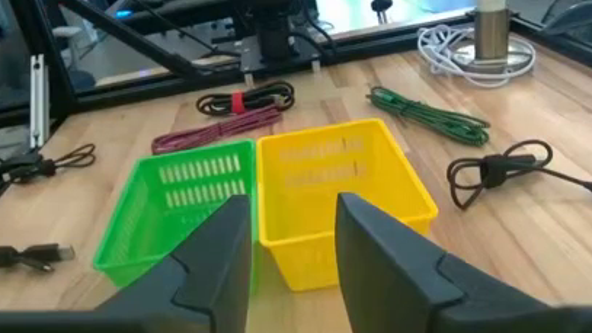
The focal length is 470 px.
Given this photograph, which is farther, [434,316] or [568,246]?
[568,246]

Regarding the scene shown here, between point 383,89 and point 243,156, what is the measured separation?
0.24m

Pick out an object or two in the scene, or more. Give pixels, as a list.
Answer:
- baskets (344, 182)

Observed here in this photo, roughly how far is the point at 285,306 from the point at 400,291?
0.27m

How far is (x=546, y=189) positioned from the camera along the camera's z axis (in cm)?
40.1

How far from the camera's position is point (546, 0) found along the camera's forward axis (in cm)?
367.6

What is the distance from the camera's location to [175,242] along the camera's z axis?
413mm

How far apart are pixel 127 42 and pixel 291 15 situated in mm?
257

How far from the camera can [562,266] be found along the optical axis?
1.079 ft

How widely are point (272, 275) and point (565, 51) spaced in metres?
0.51

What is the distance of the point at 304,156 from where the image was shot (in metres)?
0.43

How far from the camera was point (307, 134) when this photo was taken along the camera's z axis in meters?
0.42

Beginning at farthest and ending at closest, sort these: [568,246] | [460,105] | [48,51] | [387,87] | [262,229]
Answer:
[48,51], [387,87], [460,105], [568,246], [262,229]

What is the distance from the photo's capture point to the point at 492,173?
0.40 metres

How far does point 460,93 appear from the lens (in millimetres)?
580

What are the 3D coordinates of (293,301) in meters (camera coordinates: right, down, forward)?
(-0.003, 0.092, 0.332)

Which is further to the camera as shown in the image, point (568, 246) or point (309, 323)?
point (568, 246)

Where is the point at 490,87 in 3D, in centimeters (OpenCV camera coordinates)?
(23.2, -9.5, 58.2)
